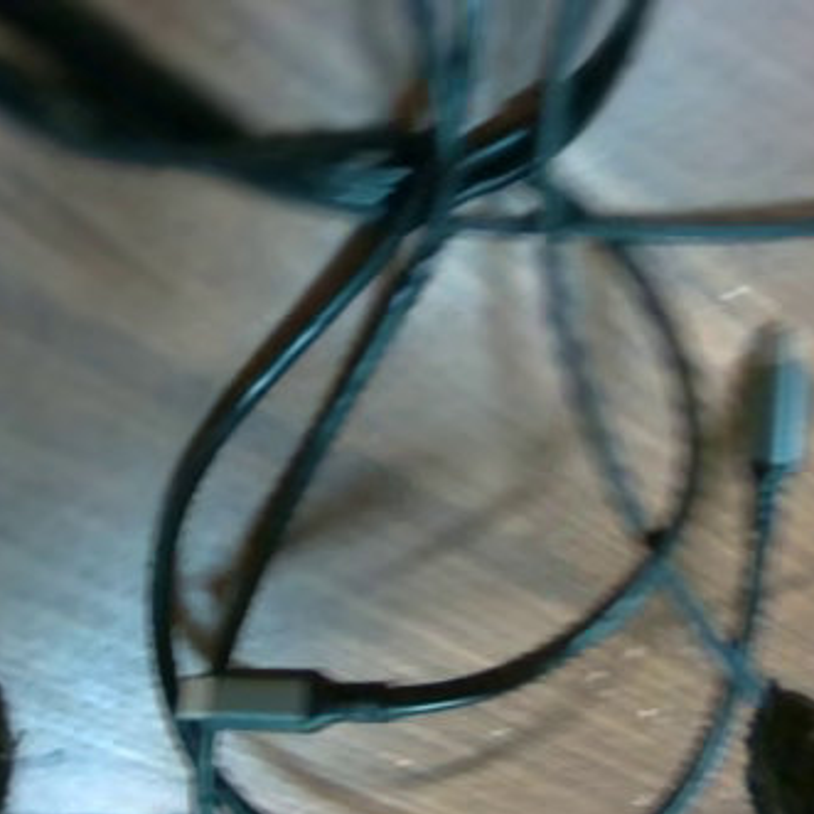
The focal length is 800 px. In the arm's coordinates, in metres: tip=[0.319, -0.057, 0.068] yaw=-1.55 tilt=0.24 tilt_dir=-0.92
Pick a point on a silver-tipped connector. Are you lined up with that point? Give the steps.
Silver-tipped connector: at (256, 702)
Spot straight below the gripper: (315, 492)
Offset right in the picture ≈ -0.014 m
Offset up in the picture ≈ -0.044 m
Picture right, in the arm's axes = (cos(yaw), sin(yaw)) = (cos(-1.55), sin(-1.55)) = (0.021, -1.000)
Picture up, in the arm's axes = (-sin(yaw), cos(yaw)) = (1.000, 0.021)
Move = offset right · picture right + offset up · picture up = -0.014 · (0.021, -1.000) + (-0.044) · (1.000, 0.021) = (-0.044, 0.013) m
Target = tip + move = (0.319, -0.057) + (-0.044, 0.013) = (0.275, -0.044) m
Length of the move = √((-0.044)² + 0.013²) = 0.046 m
Lined up (within 0.02 m)? 0.046 ≥ 0.02, so no
